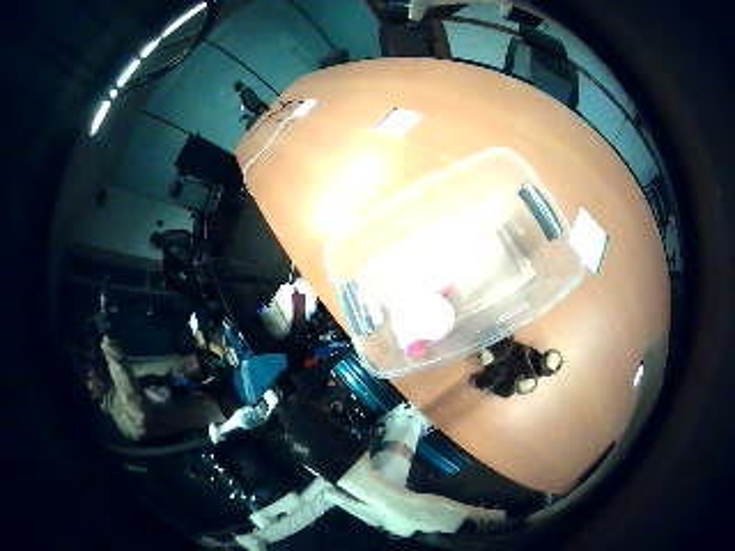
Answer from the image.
Pixel <462, 304> is at a depth of 15.1 in.
In camera coordinates, pixel <511, 285> has a depth of 13.2 in.
Pixel <421, 267> lies at roughly 17.1 in from the camera.
Seen from the camera, pixel <269, 260> lies at a depth of 75.3 in.
The depth of pixel <483, 267> exceeds that of pixel <504, 329> by 6.3 in.
The z-distance from the camera to pixel <325, 269> is 22.6 in.
